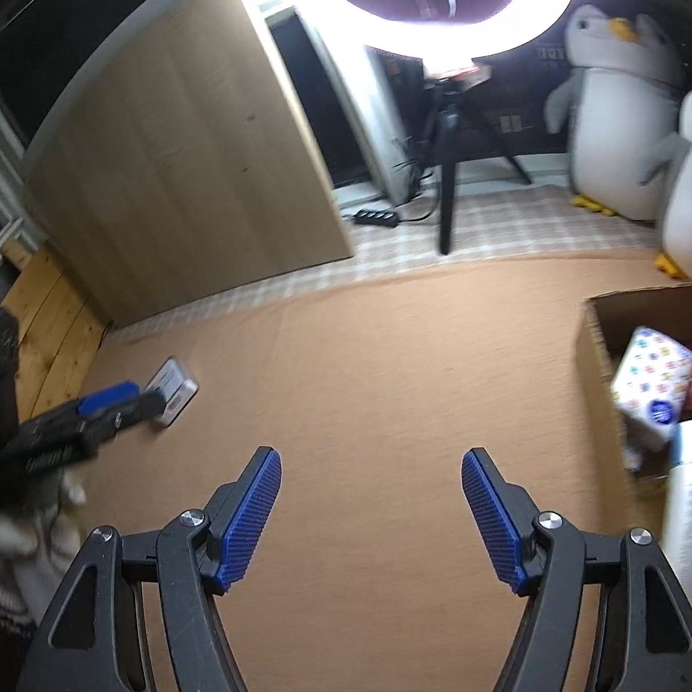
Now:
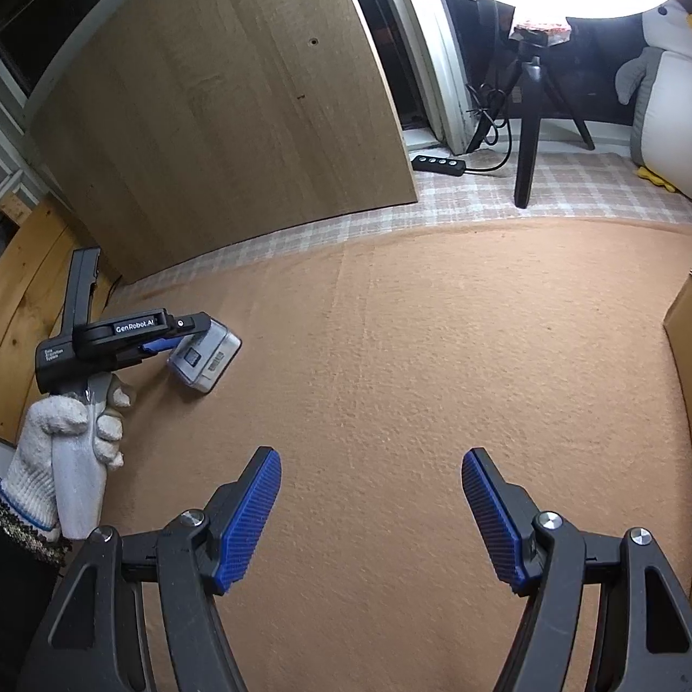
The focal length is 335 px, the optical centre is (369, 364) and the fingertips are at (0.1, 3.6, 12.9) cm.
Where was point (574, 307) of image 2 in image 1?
[477, 348]
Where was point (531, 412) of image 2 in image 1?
[421, 447]
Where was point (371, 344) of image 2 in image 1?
[298, 389]
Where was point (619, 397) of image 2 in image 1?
[511, 432]
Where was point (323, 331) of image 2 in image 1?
[264, 377]
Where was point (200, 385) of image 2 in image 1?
[163, 420]
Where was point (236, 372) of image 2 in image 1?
[194, 411]
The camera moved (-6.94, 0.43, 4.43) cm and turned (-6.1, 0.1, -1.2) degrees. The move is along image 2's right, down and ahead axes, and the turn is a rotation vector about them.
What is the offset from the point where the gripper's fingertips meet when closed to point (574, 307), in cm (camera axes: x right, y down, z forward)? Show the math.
In image 1: (477, 348)
Lens distortion: too large to triangulate
Depth by eye ≈ 22.0 cm
Right of the camera ≈ 15.8 cm
Down from the camera ≈ -4.4 cm
Offset = (right, down, depth) - fingertips = (15.8, -4.4, 22.0) - (0.1, 3.6, 12.9) = (15.7, -8.0, 9.1) cm
Between the fingers? no
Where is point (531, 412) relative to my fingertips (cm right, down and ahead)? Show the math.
In image 1: (421, 447)
Lens distortion: too large to triangulate
Depth by eye ≈ 20.1 cm
Right of the camera ≈ 10.6 cm
Down from the camera ≈ 3.2 cm
Offset = (right, down, depth) - fingertips = (10.6, 3.2, 20.1) - (0.1, 3.6, 12.9) = (10.5, -0.4, 7.2) cm
Between the fingers? no
